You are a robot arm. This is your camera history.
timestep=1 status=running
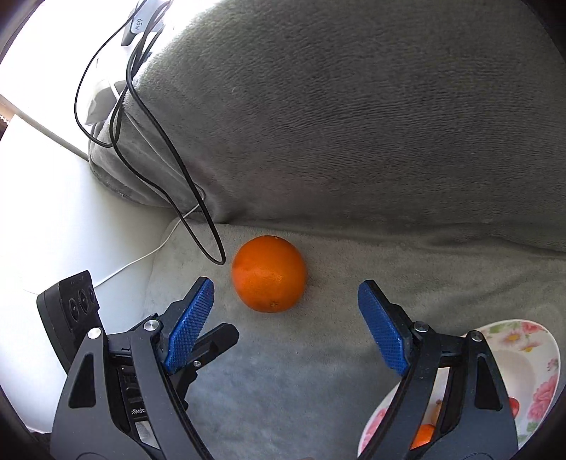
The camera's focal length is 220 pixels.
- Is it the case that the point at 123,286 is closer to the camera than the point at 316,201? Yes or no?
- No.
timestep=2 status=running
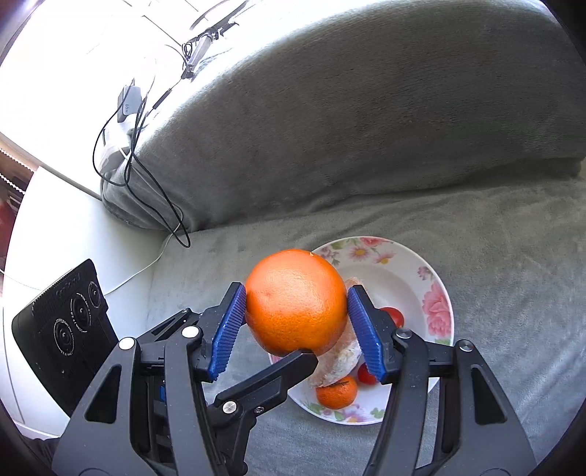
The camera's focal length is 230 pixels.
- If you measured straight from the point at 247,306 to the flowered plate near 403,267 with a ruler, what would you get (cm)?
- About 13.2 cm, straight-line.
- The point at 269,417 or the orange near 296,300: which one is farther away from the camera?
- I think the point at 269,417.
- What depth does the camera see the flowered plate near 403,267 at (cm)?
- About 17.5 cm.
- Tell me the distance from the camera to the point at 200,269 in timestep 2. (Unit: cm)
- Around 36.6 cm.
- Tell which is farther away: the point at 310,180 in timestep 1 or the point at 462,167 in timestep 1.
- the point at 310,180 in timestep 1
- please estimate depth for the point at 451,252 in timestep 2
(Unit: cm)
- The point at 451,252 in timestep 2 sits about 17.4 cm away.
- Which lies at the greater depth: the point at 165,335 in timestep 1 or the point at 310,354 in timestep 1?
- The point at 310,354 in timestep 1 sits farther back.
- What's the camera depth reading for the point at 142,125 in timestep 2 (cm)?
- Estimated at 24.4 cm.
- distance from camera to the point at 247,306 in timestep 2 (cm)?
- Estimated at 11.9 cm.
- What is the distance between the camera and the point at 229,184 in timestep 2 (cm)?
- 28.2 cm or so.
